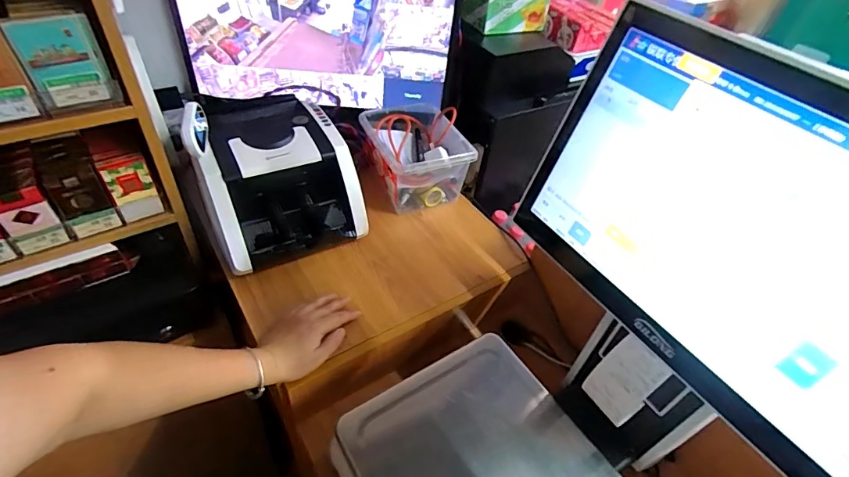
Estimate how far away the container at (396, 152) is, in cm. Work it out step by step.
Endpoints: (403, 106), (443, 204)
True span ~ 19.9 cm
Span in pixels = sqrt((443 - 403)**2 + (204 - 106)**2) = 106 px
Focal length ~ 440 px
Depth = focal length * true span / span in pixels = 440 * 19.9 / 106 = 82.6 cm
